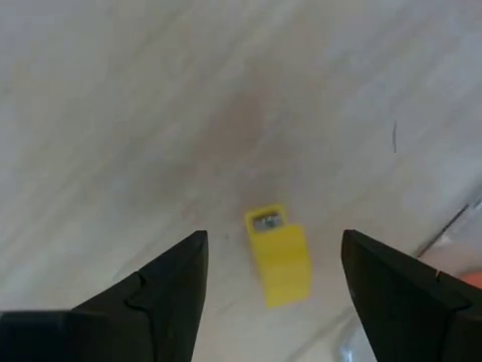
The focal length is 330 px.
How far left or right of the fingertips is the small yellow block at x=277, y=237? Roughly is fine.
right 4 millimeters
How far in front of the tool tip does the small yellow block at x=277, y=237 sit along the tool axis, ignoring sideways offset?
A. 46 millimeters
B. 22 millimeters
B
